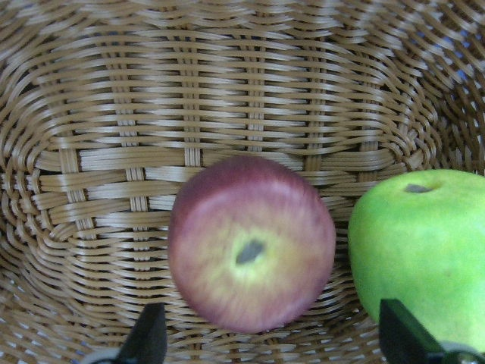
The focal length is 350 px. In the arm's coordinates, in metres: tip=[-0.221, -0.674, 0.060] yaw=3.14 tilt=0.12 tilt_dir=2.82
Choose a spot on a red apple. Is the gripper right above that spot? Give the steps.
Red apple: pixel (251, 231)
Where the gripper would land: (270, 311)
Offset right in the image ≈ -0.011 m
Offset up in the image ≈ 0.044 m
Image right, in the arm's axes = (cos(yaw), sin(yaw)) = (cos(3.14), sin(3.14)) = (-1.000, 0.002)
Image up, in the arm's axes = (-sin(yaw), cos(yaw)) = (-0.002, -1.000)
Move = offset right × image right + offset up × image up = -0.011 × (-1.000, 0.002) + 0.044 × (-0.002, -1.000) = (0.011, -0.044) m
Goal = tip + move = (-0.221, -0.674) + (0.011, -0.044) = (-0.210, -0.718) m
Length of the move = √(0.011² + (-0.044)²) = 0.045 m
Lined up (within 0.02 m)? 0.045 ≥ 0.02, so no
